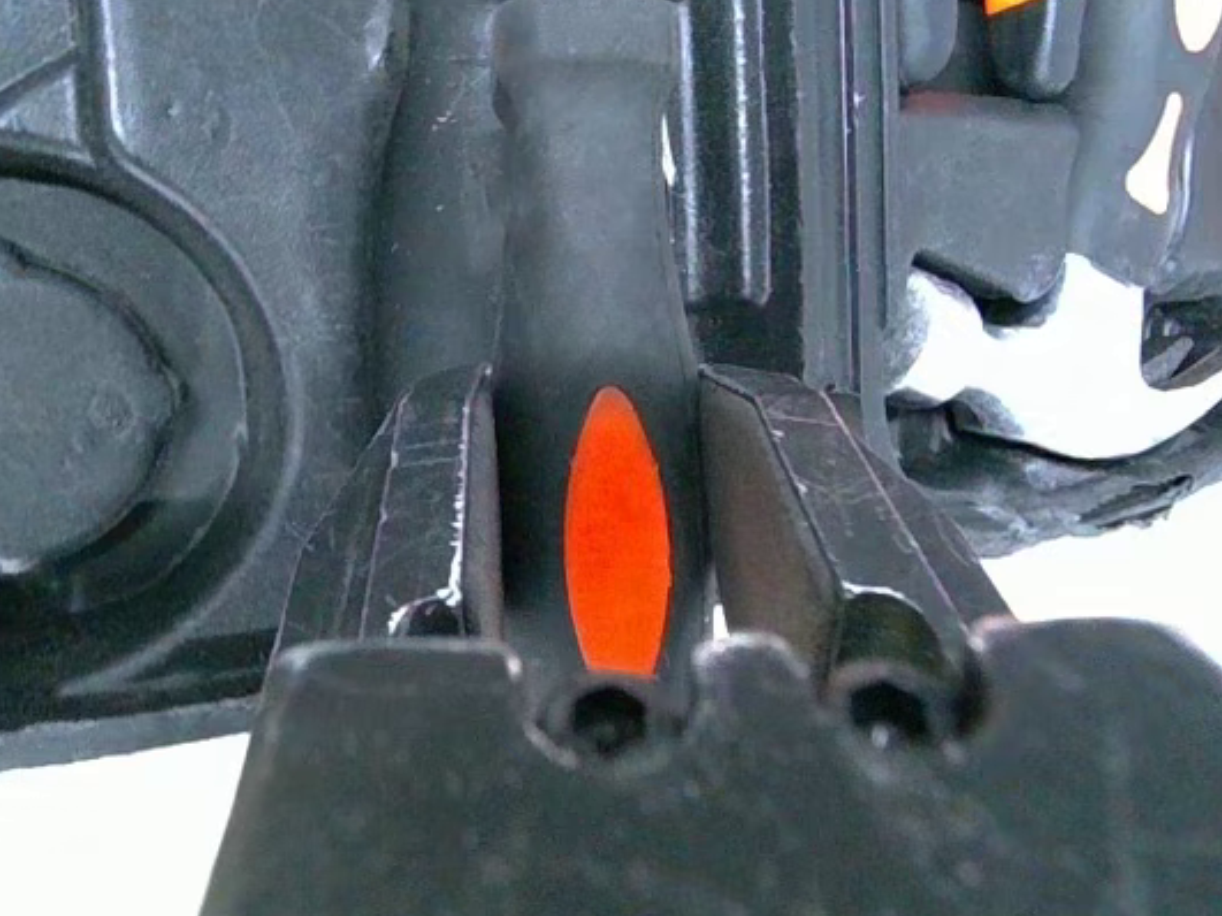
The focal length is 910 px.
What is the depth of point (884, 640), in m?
0.06
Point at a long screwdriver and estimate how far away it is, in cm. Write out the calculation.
Location: (599, 369)
Endpoints: (506, 251), (670, 246)
Apparent size = sqrt((670 - 506)^2 + (251 - 246)^2) = 164 px
Real size: about 1.6 cm
Distance = focal length * real size / apparent size = 910 * 1.6 / 164 = 8.9 cm
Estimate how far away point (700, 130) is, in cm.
11.9
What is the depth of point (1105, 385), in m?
0.16
